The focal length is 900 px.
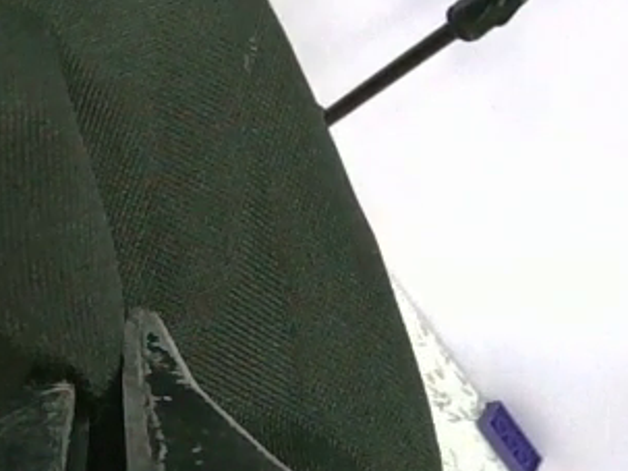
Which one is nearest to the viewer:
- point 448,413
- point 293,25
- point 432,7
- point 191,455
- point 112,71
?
point 191,455

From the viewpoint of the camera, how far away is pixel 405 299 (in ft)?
2.664

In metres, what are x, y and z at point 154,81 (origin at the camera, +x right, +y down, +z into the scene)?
(-0.028, -0.027, 0.153)

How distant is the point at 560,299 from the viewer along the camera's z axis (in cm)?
74.1

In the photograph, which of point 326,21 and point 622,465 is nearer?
point 326,21

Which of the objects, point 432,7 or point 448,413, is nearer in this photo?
point 432,7

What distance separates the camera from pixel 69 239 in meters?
0.117

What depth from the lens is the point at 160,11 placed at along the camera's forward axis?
15.8cm

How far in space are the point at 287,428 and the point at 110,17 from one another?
76mm

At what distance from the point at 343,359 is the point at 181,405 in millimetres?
67

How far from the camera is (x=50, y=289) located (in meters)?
0.113

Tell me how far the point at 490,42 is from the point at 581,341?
0.818ft

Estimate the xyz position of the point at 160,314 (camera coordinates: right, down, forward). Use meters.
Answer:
(-0.025, 0.013, 0.143)

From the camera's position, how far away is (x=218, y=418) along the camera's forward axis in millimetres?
95

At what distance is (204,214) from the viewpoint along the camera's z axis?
0.153 metres

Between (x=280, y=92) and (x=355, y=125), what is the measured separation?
58.4 cm

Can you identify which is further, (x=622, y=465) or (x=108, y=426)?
(x=622, y=465)

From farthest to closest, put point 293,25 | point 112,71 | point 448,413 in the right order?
point 448,413 → point 293,25 → point 112,71

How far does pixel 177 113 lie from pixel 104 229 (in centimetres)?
3.9

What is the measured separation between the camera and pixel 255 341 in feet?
0.503

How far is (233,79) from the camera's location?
163 millimetres

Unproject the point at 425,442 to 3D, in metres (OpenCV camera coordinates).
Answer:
(0.019, 0.037, 0.168)

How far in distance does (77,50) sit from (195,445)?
0.082m
